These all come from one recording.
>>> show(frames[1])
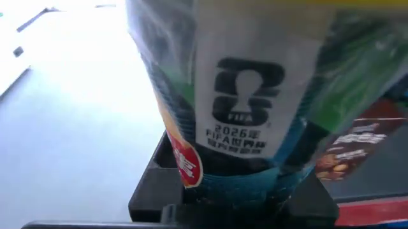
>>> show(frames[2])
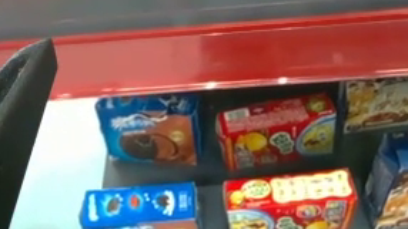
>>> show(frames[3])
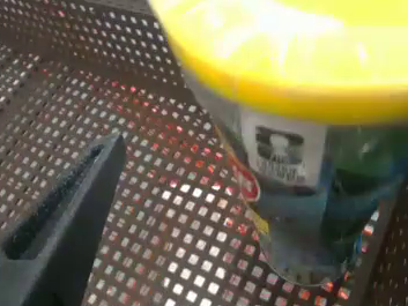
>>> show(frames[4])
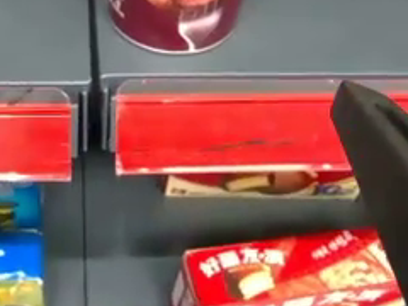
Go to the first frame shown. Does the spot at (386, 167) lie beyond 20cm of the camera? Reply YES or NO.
YES.
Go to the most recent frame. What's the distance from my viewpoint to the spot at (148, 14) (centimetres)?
24.8cm.
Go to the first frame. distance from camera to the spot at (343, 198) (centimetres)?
31.2cm.
